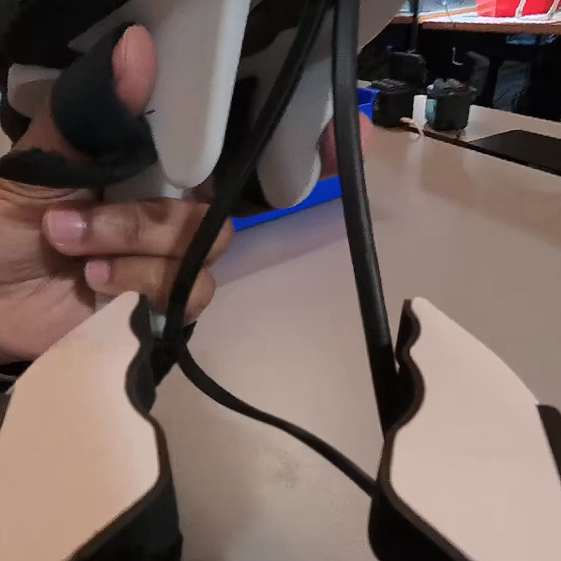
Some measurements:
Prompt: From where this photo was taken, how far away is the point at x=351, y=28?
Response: Around 11.3 centimetres.

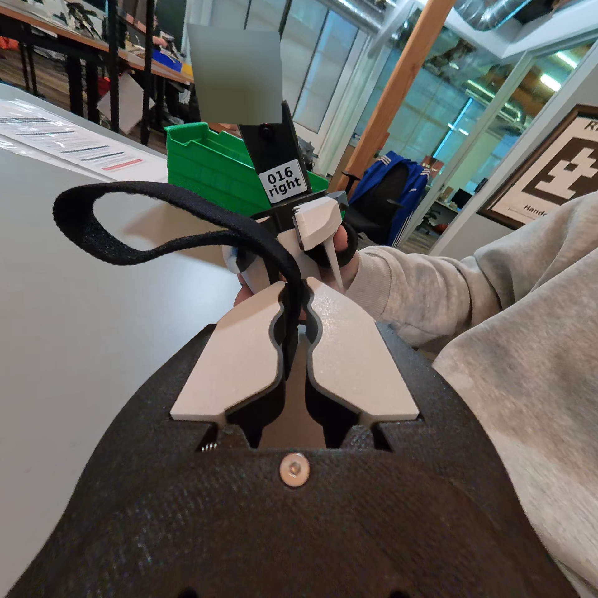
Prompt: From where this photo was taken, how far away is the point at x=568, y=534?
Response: Around 15.6 centimetres.

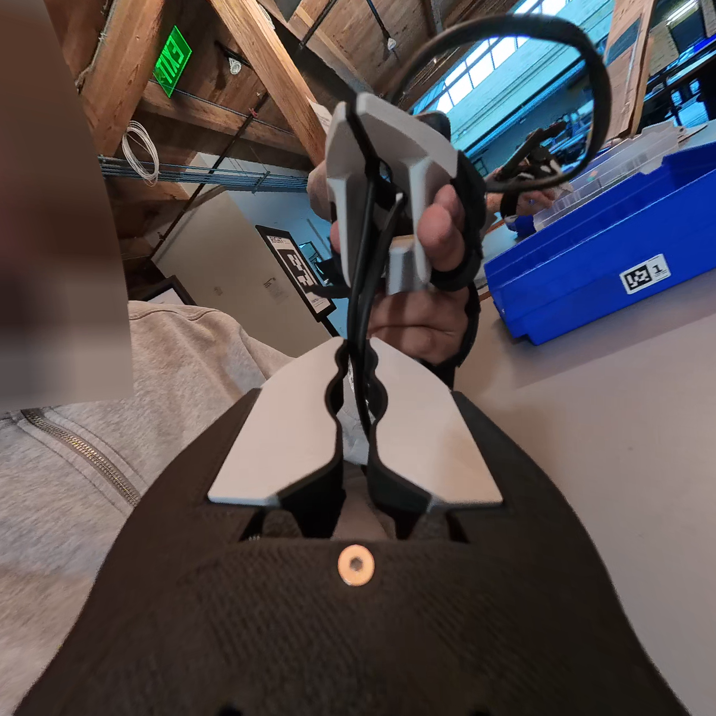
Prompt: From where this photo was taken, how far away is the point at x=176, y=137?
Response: Around 338.9 centimetres.

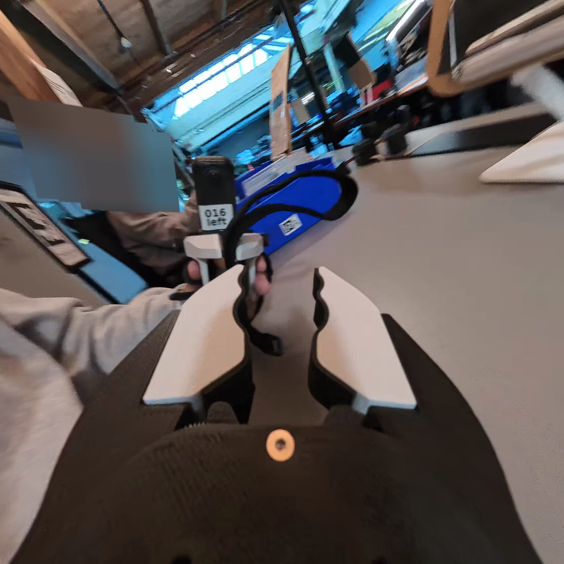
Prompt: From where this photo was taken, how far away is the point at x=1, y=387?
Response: Around 24.1 centimetres.

